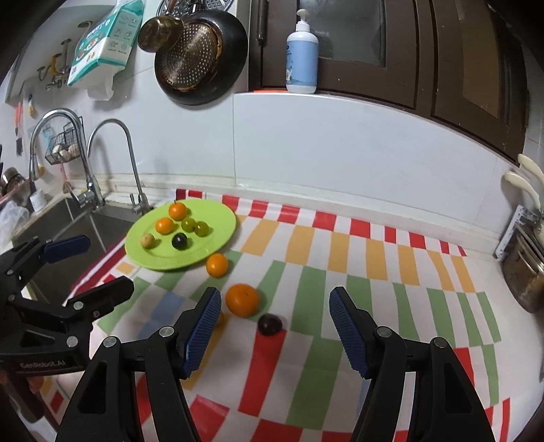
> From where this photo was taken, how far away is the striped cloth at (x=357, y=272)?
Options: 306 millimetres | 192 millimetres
306 millimetres
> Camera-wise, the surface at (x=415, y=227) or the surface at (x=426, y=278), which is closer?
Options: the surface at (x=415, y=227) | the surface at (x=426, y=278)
the surface at (x=426, y=278)
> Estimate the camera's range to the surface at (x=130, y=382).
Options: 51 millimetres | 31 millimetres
51 millimetres
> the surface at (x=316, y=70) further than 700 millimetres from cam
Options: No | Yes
No
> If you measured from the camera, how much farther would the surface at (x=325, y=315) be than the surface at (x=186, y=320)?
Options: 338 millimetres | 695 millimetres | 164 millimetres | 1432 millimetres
164 millimetres
